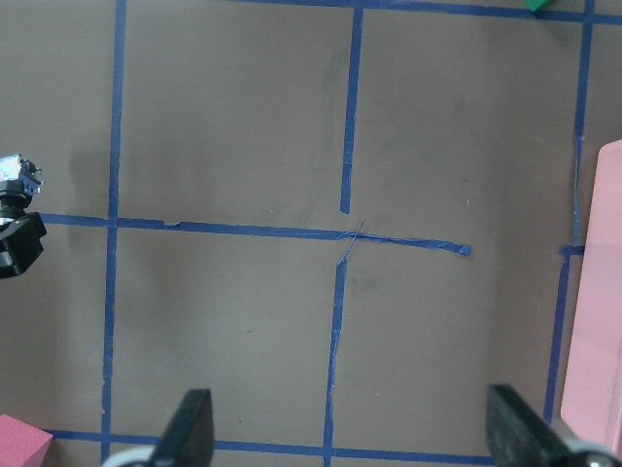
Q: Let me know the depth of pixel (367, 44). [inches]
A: approximately 18.1 in
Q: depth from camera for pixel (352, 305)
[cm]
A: approximately 47.7 cm
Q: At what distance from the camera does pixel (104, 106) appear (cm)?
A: approximately 46.7 cm
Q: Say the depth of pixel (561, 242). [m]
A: approximately 0.471 m
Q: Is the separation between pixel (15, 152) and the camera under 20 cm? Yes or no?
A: no
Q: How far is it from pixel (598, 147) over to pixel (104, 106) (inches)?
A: approximately 20.2 in
